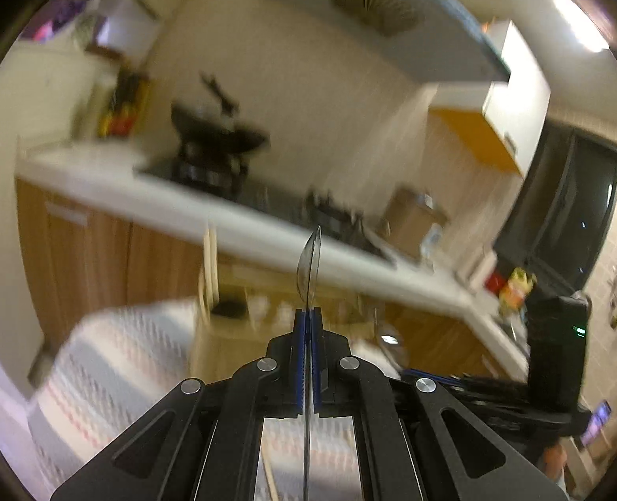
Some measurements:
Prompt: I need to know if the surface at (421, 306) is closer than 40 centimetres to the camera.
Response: nope

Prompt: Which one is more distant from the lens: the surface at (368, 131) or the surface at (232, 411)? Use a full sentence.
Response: Of the surface at (368, 131) and the surface at (232, 411), the more distant from the viewpoint is the surface at (368, 131).

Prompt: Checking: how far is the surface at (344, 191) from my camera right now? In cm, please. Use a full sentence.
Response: In this image, the depth of the surface at (344, 191) is roughly 107.4 centimetres.

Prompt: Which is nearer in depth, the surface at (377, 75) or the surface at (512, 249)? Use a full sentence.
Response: The nearer to the camera, of the surface at (377, 75) and the surface at (512, 249), is the surface at (377, 75).

